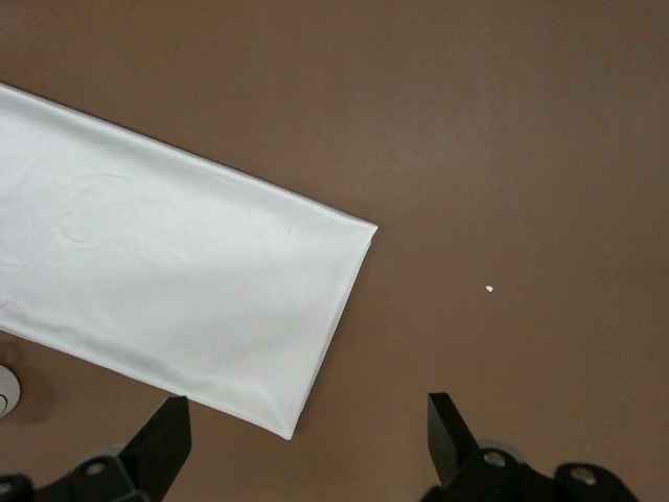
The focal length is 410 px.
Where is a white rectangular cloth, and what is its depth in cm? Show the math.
Pixel: (157, 264)
Opposite edges: (107, 368), (189, 154)
Span in the image = √((189 - 107)² + (368 - 154)²) = 229 px
Real span ≈ 34.9 cm
Distance from the camera = focal length · real span / span in the image = 410 · 34.9 / 229 = 62.5 cm
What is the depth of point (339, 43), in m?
0.559
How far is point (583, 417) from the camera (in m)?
0.613
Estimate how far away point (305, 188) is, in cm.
58.3
